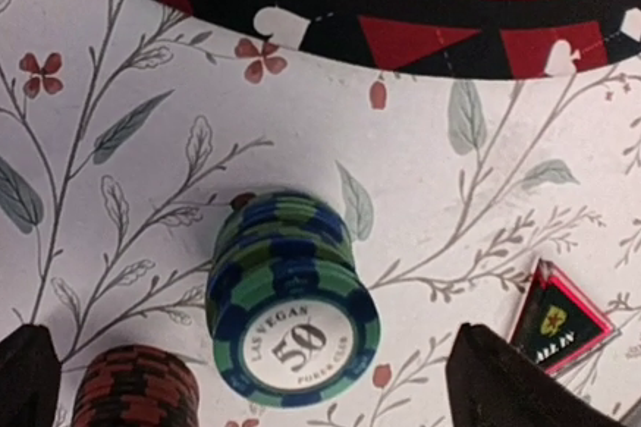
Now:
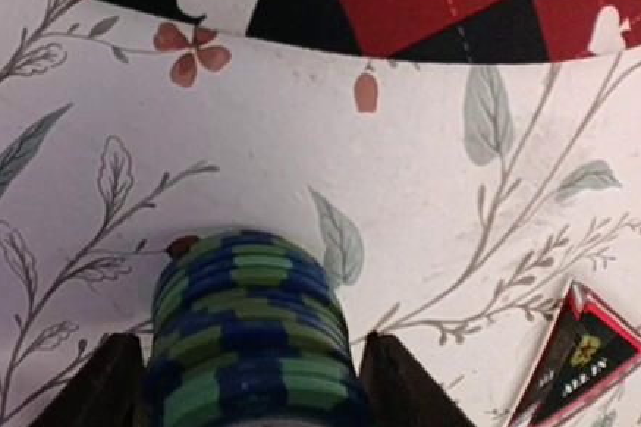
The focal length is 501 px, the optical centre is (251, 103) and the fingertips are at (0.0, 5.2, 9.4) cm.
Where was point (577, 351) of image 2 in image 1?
[545, 320]
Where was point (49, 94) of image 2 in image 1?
[156, 82]
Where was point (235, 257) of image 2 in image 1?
[278, 203]
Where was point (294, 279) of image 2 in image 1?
[319, 219]
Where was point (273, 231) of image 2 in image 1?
[309, 191]
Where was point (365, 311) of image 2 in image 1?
[373, 264]
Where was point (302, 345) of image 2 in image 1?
[325, 256]
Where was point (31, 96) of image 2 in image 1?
[143, 83]
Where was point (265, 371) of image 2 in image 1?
[303, 264]
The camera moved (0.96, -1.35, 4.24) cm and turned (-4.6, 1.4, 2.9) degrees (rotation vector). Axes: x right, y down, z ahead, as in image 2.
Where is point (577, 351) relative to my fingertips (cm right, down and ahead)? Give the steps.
Same point in image 1: (545, 320)
Lens distortion: too large to triangulate
Depth by eye ≈ 12.1 cm
Right of the camera ≈ 10.2 cm
Down from the camera ≈ 7.8 cm
Offset = (right, down, depth) - fingertips = (10.2, 7.8, 12.1) - (0.0, 5.2, 9.4) = (10.2, 2.6, 2.7) cm
Between the fingers? no
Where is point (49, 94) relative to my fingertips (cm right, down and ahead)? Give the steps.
Same point in image 1: (156, 82)
Lens distortion: too large to triangulate
Depth by eye ≈ 9.2 cm
Right of the camera ≈ -3.9 cm
Down from the camera ≈ -0.2 cm
Offset = (right, down, depth) - fingertips = (-3.9, -0.2, 9.2) - (0.0, 5.2, 9.4) = (-3.9, -5.4, -0.2) cm
Between the fingers? no
